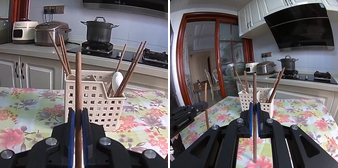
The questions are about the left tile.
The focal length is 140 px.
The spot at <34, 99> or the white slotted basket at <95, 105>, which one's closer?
the white slotted basket at <95, 105>

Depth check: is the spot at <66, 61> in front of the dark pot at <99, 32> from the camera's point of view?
yes

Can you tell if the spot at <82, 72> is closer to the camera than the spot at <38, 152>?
no

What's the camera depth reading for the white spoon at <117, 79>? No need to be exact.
37 centimeters

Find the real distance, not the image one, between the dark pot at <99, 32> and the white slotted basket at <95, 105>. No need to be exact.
78 centimeters

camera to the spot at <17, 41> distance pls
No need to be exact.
123 centimeters

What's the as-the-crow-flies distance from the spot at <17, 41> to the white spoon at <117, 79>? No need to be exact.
118 centimeters

